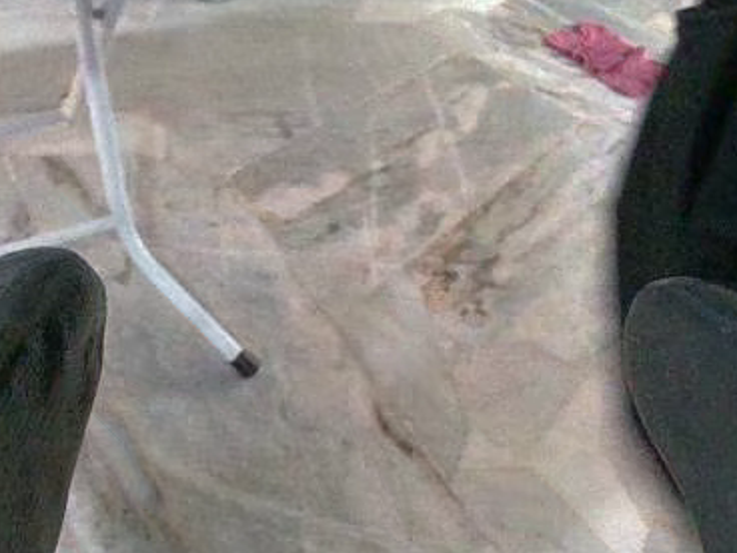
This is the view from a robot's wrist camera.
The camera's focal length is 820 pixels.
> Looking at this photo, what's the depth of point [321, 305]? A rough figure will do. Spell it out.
One hundred fourteen centimetres.
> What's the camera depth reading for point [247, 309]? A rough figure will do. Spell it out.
One hundred ten centimetres.
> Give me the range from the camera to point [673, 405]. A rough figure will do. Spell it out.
Nine centimetres.
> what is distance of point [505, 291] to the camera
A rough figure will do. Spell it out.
One hundred twenty-six centimetres.
